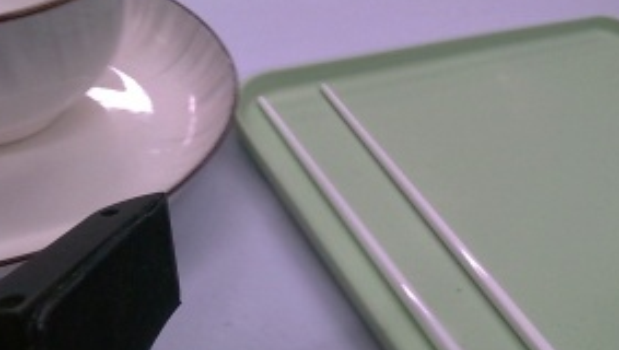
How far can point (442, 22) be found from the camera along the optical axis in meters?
0.351

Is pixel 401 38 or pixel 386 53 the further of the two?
pixel 401 38

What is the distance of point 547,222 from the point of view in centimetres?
21.9

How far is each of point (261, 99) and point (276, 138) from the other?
26 mm

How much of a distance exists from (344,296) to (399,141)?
9.7 centimetres

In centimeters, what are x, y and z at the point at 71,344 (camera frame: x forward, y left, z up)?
(6.4, 3.1, -2.2)

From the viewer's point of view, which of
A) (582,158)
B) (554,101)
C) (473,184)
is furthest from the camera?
(554,101)

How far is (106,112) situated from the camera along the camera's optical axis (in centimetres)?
22.1

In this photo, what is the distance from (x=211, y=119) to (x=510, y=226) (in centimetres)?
14.4

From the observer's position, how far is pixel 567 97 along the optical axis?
302 mm

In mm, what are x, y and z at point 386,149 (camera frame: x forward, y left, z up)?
(237, -39, 13)

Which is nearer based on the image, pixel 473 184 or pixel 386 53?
pixel 473 184

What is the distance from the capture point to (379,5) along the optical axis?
0.353 metres

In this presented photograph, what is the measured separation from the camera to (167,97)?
228mm

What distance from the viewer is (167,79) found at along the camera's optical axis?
23.4 centimetres

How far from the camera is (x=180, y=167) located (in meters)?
0.190

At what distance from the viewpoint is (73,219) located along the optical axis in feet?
0.592

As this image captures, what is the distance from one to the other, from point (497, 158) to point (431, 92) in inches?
2.30

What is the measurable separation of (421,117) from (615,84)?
18.0cm

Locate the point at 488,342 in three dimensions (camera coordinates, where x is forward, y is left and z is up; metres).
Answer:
(0.171, -0.068, -0.064)

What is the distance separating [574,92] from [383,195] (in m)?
0.185

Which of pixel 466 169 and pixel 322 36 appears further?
pixel 322 36

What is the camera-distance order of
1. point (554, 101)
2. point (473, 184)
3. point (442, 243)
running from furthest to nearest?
point (554, 101) → point (473, 184) → point (442, 243)
